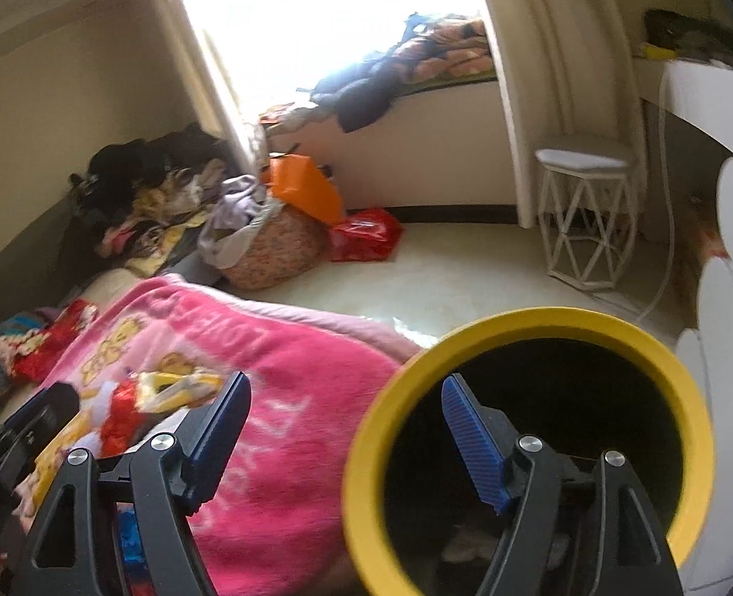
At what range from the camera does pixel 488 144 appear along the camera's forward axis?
114.0 centimetres

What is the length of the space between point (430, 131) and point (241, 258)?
40.64 inches

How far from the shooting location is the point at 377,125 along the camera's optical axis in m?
1.319

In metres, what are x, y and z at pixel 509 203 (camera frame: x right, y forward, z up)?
(0.637, 1.273, 0.412)

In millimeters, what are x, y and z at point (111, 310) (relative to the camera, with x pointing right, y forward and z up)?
(-701, 678, -36)

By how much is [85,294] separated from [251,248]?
1018 mm

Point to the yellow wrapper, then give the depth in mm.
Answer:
[177, 382], 321 mm

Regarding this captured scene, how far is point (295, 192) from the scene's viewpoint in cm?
140.4

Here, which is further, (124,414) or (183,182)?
(183,182)

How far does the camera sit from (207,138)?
159.7 cm

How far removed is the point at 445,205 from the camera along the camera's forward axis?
1460mm

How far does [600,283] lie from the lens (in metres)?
0.846

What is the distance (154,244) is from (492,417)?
5.925ft

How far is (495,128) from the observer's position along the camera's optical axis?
3.516 ft

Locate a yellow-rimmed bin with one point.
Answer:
(677, 370)

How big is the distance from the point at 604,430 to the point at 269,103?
219.8cm

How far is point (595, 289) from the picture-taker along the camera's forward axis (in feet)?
2.869

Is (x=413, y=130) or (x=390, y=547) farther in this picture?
(x=413, y=130)

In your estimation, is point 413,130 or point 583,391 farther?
point 413,130
